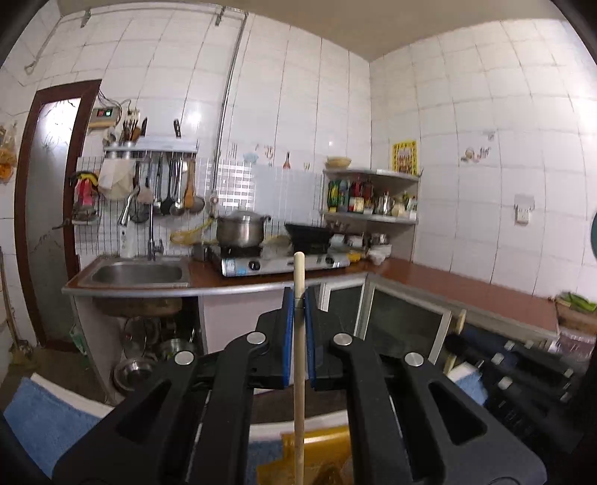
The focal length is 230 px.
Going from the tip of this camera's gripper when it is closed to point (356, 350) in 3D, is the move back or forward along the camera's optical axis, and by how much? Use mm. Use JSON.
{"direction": "back", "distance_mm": 60}

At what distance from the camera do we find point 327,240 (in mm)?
1326

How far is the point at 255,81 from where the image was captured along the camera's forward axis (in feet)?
4.41

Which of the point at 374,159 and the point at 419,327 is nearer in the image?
the point at 419,327

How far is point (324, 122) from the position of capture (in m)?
1.69

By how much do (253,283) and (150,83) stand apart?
140.1 centimetres

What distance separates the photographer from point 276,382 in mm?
65

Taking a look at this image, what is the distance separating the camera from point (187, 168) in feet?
3.96

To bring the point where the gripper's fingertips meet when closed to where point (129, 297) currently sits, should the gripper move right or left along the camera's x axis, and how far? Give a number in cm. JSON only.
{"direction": "left", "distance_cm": 68.6}

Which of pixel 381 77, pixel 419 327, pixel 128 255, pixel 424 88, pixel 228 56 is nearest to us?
pixel 419 327

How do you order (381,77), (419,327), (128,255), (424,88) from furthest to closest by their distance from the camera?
1. (381,77)
2. (424,88)
3. (128,255)
4. (419,327)

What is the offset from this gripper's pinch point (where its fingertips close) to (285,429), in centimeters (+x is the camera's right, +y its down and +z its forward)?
(-2.0, 27.1, 14.1)

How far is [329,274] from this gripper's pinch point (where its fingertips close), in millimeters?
1071

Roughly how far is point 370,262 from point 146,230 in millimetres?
1444

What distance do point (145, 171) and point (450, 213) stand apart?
6.446ft

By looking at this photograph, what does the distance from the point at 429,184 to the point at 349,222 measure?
72.8 cm

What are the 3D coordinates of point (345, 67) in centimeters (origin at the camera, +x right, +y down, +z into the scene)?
(44.6, -161.3, 171.7)

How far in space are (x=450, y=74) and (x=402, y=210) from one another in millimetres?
1218

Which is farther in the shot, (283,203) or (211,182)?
(283,203)

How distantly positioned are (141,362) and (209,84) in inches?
67.97

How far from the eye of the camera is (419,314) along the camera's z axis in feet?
3.21

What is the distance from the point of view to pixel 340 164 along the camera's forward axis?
1.63 metres

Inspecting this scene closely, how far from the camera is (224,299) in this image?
36.30 inches

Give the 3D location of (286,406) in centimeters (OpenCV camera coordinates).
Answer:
(-6.5, 92.3, 101.3)

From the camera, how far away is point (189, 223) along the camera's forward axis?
1.27 metres

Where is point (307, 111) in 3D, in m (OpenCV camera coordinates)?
(0.073, -0.978, 1.593)

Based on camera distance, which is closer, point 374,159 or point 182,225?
point 182,225
